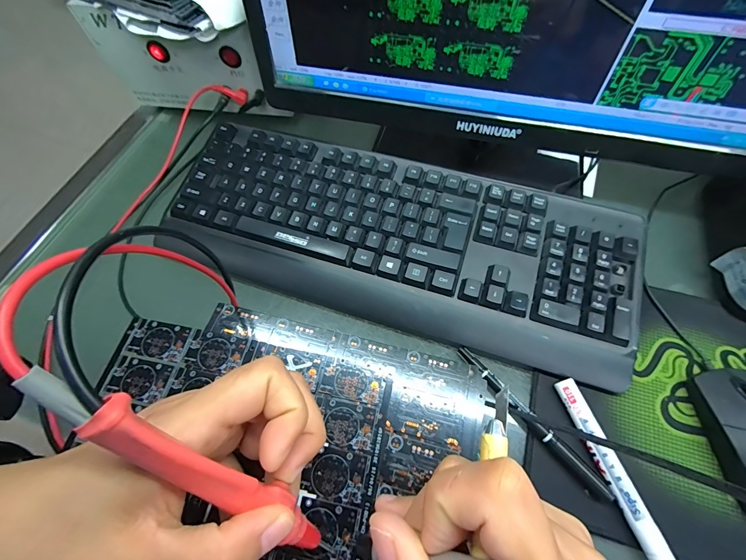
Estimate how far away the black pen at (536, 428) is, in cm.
27.0
